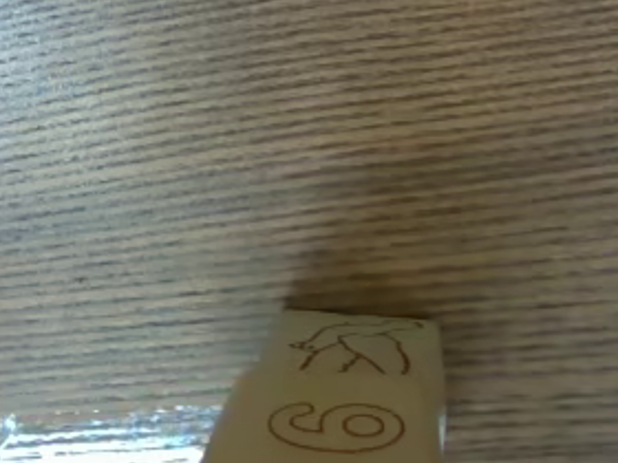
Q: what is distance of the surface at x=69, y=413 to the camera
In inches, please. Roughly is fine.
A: 6 inches, roughly.
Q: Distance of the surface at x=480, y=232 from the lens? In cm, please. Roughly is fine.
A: 13 centimetres or so.
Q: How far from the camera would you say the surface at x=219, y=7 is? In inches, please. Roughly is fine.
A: About 5 inches.
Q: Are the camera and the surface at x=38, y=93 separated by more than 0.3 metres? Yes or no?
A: No.
